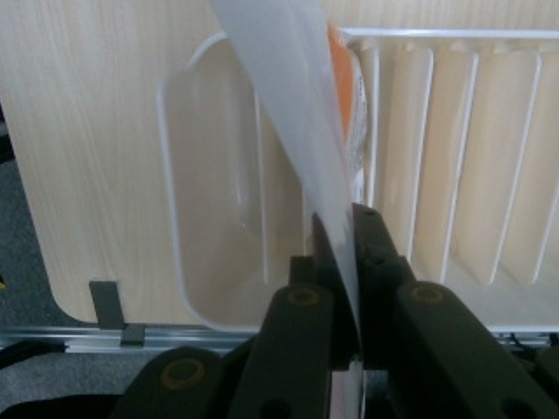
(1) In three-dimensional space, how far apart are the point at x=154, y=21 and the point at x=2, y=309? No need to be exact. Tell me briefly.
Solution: Around 117 cm, point to point.
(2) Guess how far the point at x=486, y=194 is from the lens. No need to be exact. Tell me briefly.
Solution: I'd estimate 22 cm.
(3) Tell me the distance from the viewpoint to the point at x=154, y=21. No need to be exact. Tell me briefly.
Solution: Depth: 23 cm.
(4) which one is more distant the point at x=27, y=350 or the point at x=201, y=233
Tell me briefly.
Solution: The point at x=27, y=350 is farther.
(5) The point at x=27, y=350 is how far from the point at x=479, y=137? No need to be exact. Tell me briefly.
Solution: ~129 cm
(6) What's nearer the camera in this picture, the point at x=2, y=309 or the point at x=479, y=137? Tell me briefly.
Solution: The closer one is the point at x=479, y=137.
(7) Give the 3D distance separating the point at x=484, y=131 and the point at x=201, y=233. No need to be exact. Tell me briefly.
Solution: Best guess: 18 cm.
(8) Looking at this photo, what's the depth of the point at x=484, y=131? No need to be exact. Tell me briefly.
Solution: I'd estimate 22 cm.
